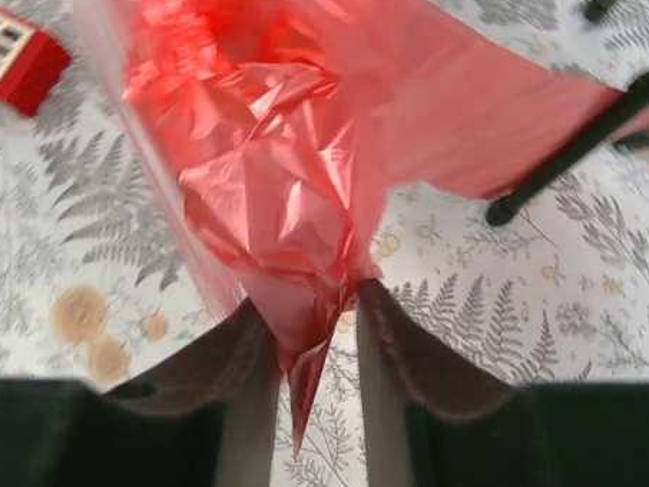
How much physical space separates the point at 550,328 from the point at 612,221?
3.46 inches

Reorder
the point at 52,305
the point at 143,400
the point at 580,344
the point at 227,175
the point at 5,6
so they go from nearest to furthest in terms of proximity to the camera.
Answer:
the point at 143,400, the point at 227,175, the point at 580,344, the point at 52,305, the point at 5,6

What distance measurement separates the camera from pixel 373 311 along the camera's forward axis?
0.117 meters

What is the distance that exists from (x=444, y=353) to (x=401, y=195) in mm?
316

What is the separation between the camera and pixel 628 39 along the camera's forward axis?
1.358 feet

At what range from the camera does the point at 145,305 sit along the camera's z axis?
1.317ft

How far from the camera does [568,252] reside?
386 millimetres

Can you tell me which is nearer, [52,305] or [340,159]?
[340,159]

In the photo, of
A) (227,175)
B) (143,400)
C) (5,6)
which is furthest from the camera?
(5,6)

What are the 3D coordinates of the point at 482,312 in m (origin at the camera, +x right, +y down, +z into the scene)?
(0.107, 0.047, 0.383)

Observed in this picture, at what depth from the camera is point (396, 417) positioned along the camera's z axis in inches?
2.92

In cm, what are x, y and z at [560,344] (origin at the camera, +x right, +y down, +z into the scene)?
(15.7, 6.7, 37.5)

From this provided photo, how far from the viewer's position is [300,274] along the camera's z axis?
0.124m

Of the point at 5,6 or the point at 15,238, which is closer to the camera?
the point at 15,238

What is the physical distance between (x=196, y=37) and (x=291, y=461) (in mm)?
309

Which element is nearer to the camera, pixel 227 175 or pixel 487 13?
pixel 227 175

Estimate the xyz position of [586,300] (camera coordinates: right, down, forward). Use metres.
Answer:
(0.177, 0.038, 0.379)

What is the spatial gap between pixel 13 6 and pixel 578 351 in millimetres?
515

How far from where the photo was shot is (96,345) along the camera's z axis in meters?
0.398

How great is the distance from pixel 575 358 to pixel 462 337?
74mm

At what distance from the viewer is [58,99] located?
43.9 cm

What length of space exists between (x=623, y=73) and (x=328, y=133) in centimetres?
37.2

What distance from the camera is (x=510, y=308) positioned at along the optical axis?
0.382 metres
